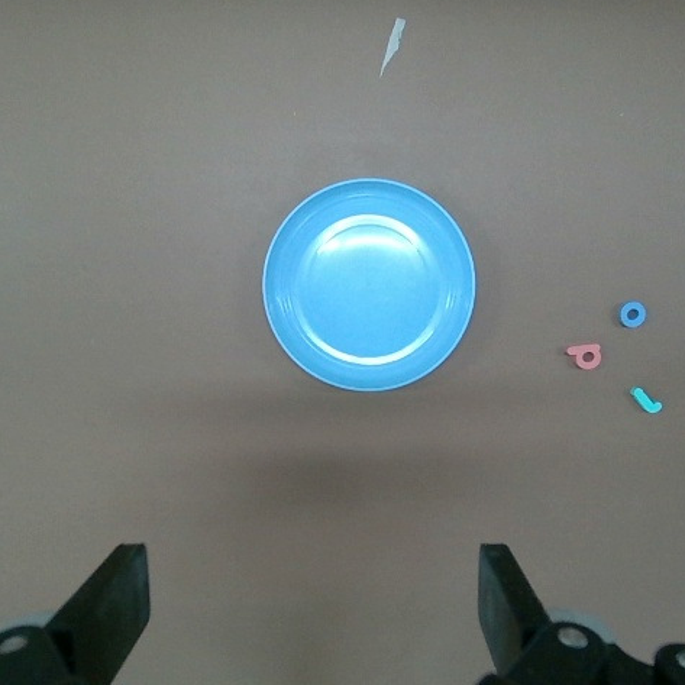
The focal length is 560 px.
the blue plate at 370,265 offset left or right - 1.1 in right
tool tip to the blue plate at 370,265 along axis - 15.1 in
